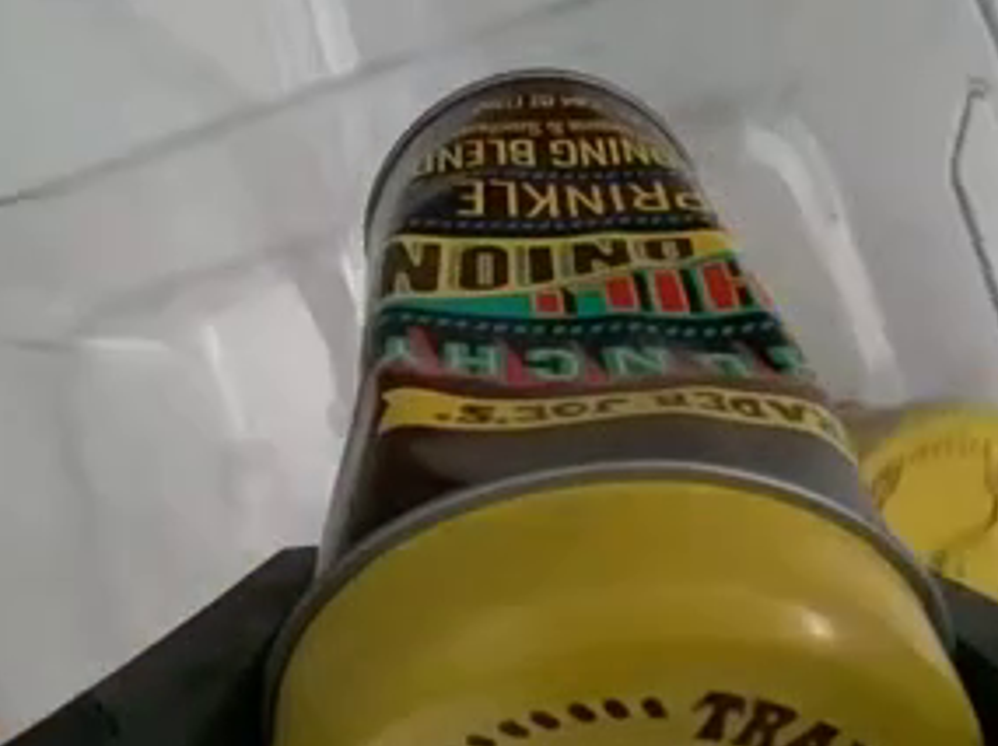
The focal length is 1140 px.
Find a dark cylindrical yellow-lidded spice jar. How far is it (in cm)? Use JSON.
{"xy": [614, 684], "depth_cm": 6.6}
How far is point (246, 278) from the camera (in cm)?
34.5
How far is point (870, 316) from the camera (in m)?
0.319
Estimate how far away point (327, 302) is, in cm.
34.1
